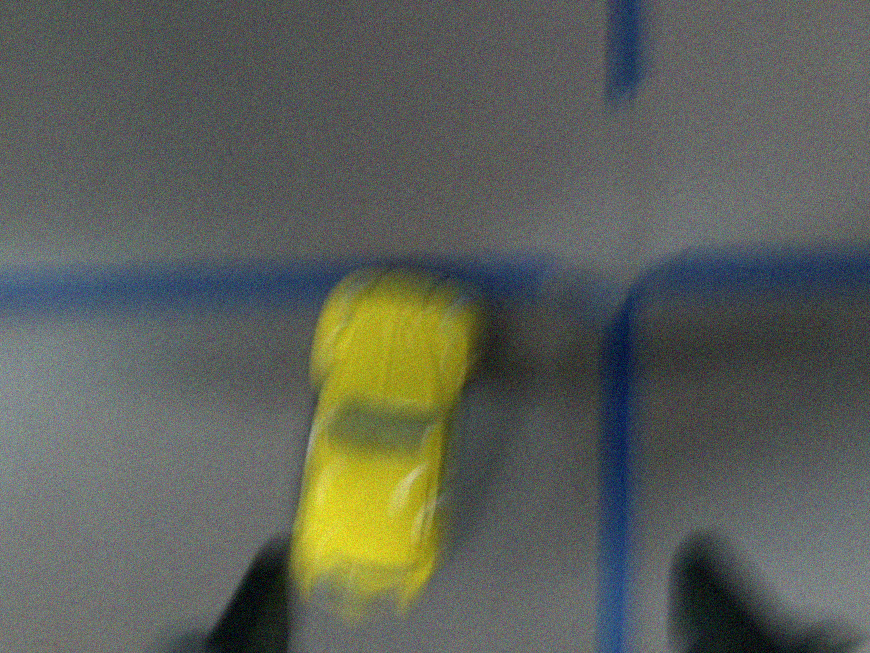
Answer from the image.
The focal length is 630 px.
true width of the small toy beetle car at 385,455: 4.1 cm
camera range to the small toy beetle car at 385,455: 18.3 cm
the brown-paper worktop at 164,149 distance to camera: 20.3 cm
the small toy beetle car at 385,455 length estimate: 10.2 cm
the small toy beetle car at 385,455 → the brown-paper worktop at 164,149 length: 12.2 cm
